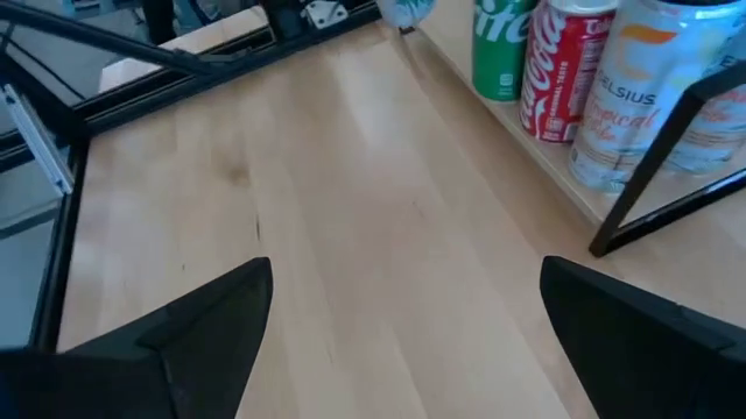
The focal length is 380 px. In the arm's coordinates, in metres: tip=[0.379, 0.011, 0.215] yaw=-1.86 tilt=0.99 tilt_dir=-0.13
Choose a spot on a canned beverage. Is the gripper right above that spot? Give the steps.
Canned beverage: pixel (669, 35)
Going straight down, the gripper lands at: (457, 395)
Gap right in the picture ≈ 0.132 m
Gap up in the picture ≈ 0.132 m
Picture right, in the arm's axes = (cos(yaw), sin(yaw)) = (cos(-1.86), sin(-1.86)) = (-0.285, -0.958)
Picture up, in the arm's axes = (-sin(yaw), cos(yaw)) = (0.958, -0.285)
Move = gap right * picture right + gap up * picture up = 0.132 * (-0.285, -0.958) + 0.132 * (0.958, -0.285) = (0.089, -0.164) m
New position = tip + move = (0.379, 0.011) + (0.089, -0.164) = (0.468, -0.153) m
Length of the move = sqrt(0.089^2 + (-0.164)^2) = 0.187 m
Lined up (within 0.02 m)? 0.187 >= 0.02, so no
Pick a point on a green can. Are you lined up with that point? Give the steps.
Green can: pixel (501, 52)
Going straight down, the gripper lands at: (457, 395)
Gap right in the picture ≈ 0.074 m
Gap up in the picture ≈ 0.244 m
Picture right, in the arm's axes = (cos(yaw), sin(yaw)) = (cos(-1.86), sin(-1.86)) = (-0.285, -0.958)
Picture up, in the arm's axes = (-sin(yaw), cos(yaw)) = (0.958, -0.285)
Move = gap right * picture right + gap up * picture up = 0.074 * (-0.285, -0.958) + 0.244 * (0.958, -0.285) = (0.213, -0.140) m
New position = tip + move = (0.379, 0.011) + (0.213, -0.140) = (0.592, -0.129) m
Length of the move = sqrt(0.213^2 + (-0.140)^2) = 0.255 m
Lined up (within 0.02 m)? 0.255 >= 0.02, so no
